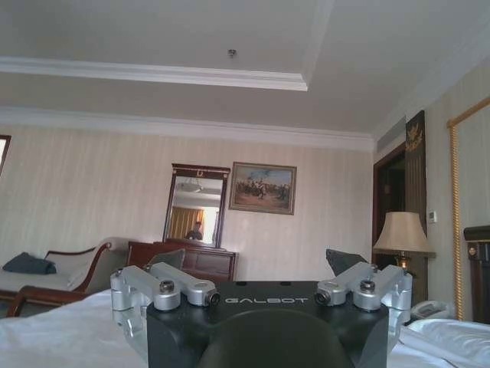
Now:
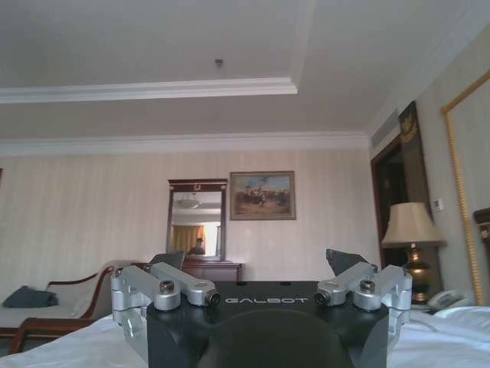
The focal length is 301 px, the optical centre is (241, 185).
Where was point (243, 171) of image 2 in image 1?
[246, 162]
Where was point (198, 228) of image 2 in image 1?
[198, 211]
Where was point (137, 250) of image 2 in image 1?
[136, 229]
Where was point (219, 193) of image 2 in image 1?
[220, 181]
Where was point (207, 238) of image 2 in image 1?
[206, 222]
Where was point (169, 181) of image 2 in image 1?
[173, 165]
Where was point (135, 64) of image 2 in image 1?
[148, 46]
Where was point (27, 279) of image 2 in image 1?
[27, 246]
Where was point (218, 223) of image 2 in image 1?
[218, 209]
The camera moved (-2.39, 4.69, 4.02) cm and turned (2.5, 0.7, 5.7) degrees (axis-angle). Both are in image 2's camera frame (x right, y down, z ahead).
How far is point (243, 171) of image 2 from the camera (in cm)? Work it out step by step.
In image 1: (246, 162)
Lens distortion: small
With the camera's turn undone = (246, 162) rotated by (-2.5, -0.7, -5.7) degrees = (241, 175)
Disparity in y = 175 - 171 = 4 px, too small to triangulate
Depth by eye ~ 365.7 cm
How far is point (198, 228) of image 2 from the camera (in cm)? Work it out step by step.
In image 1: (198, 211)
Lens distortion: small
With the camera's turn undone = (198, 211) rotated by (-2.5, -0.7, -5.7) degrees = (197, 229)
Disparity in x = 197 - 198 = -1 px, too small to triangulate
Depth by eye ~ 349.1 cm
